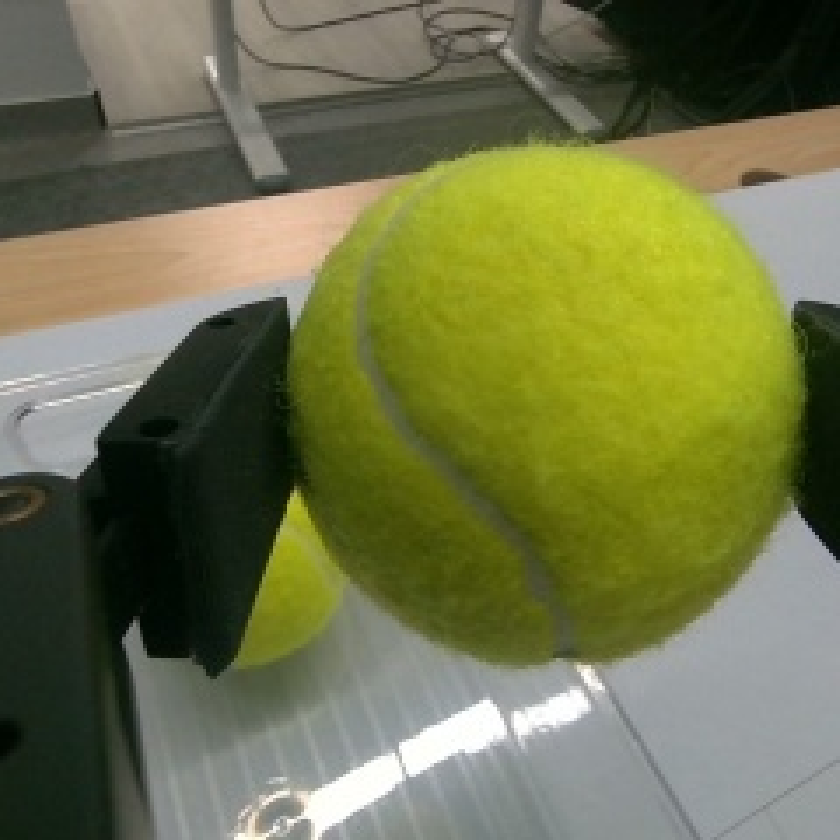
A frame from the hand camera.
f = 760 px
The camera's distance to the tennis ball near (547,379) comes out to 0.08 m.
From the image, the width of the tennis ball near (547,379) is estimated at 0.07 m.
